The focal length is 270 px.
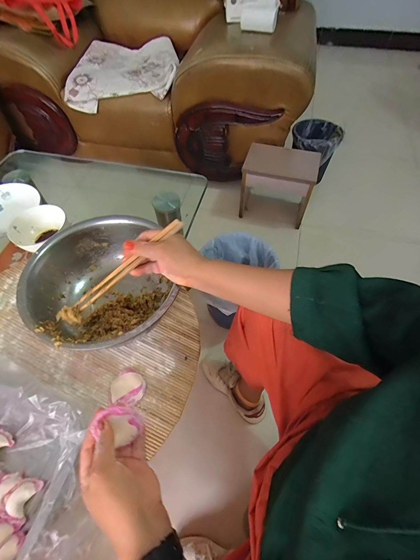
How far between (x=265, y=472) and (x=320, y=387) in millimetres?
160

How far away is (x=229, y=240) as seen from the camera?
89.0 cm

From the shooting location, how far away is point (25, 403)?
0.420 metres

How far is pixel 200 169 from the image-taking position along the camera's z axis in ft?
4.392

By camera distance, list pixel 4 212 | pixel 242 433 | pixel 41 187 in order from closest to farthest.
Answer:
pixel 4 212 → pixel 242 433 → pixel 41 187

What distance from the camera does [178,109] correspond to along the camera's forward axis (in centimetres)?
113.1

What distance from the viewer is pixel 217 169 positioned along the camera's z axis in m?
1.300

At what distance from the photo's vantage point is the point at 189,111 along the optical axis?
1.136 metres

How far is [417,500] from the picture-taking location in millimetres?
199

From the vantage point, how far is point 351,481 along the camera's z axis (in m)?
0.233

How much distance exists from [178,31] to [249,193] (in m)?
0.822

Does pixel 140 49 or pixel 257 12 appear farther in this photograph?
pixel 140 49

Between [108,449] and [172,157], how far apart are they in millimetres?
1280

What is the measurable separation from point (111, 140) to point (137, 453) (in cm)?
136.2

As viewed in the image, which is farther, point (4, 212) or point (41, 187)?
point (41, 187)

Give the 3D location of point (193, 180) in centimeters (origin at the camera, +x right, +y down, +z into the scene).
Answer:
(-7.9, -47.7, 131.6)

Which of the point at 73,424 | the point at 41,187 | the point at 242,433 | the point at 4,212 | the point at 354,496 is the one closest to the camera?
the point at 354,496

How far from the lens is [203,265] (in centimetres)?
40.1

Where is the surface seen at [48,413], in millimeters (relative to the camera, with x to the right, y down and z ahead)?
(-247, 205, 420)

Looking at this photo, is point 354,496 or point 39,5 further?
point 39,5

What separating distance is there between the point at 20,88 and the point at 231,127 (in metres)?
0.930

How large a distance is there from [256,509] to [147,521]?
0.200 meters

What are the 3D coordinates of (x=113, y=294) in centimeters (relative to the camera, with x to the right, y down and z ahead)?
(-20.6, 3.2, 58.7)
